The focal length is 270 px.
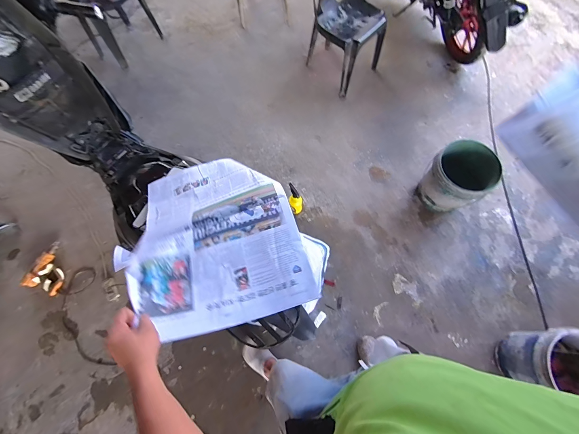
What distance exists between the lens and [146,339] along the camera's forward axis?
46.6 cm

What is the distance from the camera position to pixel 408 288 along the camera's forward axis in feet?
4.836

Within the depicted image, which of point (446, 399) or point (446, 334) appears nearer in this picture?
point (446, 399)

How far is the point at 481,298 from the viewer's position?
1.472 metres

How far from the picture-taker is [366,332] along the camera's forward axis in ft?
4.571

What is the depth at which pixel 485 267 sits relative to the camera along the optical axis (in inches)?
60.08

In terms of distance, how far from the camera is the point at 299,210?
162.0 centimetres

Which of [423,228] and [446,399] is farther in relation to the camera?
[423,228]

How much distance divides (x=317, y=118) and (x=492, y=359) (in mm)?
1754

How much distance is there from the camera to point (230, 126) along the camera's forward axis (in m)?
1.928

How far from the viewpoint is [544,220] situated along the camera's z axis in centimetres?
160.1

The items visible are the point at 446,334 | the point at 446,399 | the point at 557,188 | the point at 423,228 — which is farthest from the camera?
the point at 423,228

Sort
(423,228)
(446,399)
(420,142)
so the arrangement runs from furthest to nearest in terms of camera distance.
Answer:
(420,142) → (423,228) → (446,399)

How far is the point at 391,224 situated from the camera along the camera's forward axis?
1.595 meters

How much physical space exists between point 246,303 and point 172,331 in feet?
0.499

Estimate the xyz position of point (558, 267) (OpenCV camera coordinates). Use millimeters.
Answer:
(1557, 294, 1545)

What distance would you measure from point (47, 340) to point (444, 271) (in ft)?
7.288

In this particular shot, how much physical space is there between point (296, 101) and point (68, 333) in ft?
6.677

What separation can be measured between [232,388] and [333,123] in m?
1.736

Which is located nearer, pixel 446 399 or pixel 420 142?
pixel 446 399

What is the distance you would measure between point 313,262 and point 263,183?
21.05 inches

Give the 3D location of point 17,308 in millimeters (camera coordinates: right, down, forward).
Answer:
(-1482, 499, 1455)

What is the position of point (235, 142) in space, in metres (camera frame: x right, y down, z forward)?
(-0.378, -0.522, 1.858)
